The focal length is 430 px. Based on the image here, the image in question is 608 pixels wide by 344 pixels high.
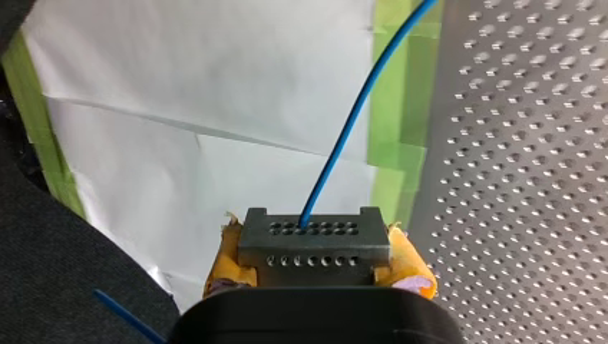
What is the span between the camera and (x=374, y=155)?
15.70 inches

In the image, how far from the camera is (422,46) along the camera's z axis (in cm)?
34.0

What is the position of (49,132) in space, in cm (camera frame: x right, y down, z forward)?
(-30.8, -6.2, 52.1)

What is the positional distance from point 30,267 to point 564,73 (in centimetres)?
58.5

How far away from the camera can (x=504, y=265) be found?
0.42 metres

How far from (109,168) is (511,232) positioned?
44.8 cm

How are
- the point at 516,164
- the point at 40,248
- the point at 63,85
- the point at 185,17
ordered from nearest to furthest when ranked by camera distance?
the point at 516,164 < the point at 185,17 < the point at 63,85 < the point at 40,248

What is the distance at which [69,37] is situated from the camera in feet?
1.46

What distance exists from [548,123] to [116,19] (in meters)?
0.39

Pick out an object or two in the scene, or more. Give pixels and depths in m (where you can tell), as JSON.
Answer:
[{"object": "connector", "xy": [313, 237]}, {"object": "paper", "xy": [178, 86], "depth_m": 0.433}]

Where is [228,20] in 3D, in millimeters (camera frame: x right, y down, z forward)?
(-67, -143, 379)

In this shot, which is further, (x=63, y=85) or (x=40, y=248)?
(x=40, y=248)

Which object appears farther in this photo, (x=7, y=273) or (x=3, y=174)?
(x=3, y=174)

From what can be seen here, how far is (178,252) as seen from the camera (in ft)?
1.90

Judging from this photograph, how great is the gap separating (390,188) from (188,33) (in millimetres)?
237

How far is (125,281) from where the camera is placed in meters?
0.60

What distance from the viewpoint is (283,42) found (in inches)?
14.68

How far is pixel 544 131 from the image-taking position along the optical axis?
0.34 meters
